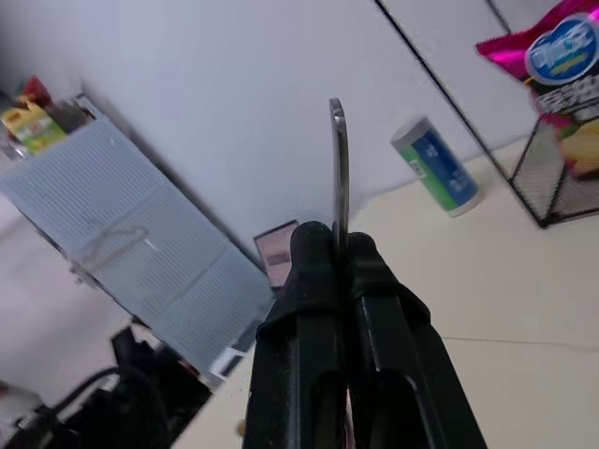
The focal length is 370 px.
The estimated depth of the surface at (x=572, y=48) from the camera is 11.4 inches.
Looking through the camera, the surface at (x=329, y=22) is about 25.1 inches away.
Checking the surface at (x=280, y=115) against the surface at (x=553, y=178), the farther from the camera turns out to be the surface at (x=280, y=115).
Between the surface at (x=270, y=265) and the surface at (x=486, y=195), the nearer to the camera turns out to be the surface at (x=486, y=195).
